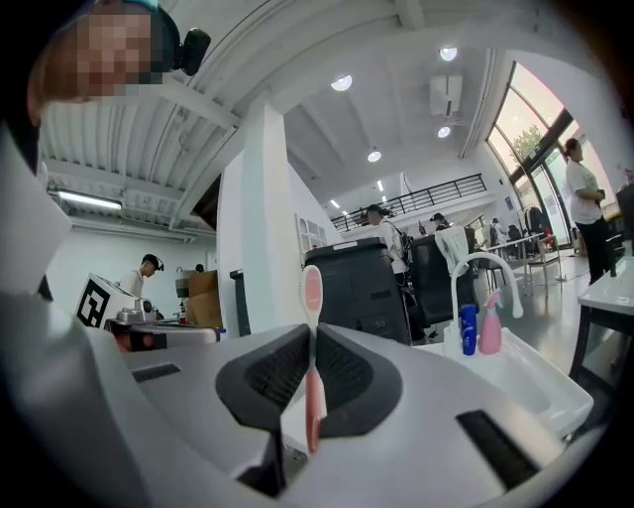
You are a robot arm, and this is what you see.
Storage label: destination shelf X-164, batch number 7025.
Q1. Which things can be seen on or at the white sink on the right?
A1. A white tap, a blue container and a pink spray bottle

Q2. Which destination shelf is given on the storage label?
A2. X-164

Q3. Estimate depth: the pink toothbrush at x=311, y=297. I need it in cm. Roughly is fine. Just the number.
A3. 11

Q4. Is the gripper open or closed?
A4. The gripper is closed on the object between its jaws.

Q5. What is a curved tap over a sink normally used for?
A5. It is used to supply water for washing things.

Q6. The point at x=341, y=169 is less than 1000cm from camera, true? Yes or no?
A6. Yes.

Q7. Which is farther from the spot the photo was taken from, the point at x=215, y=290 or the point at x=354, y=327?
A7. point at x=215, y=290

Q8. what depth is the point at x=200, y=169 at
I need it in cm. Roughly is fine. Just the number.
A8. 147

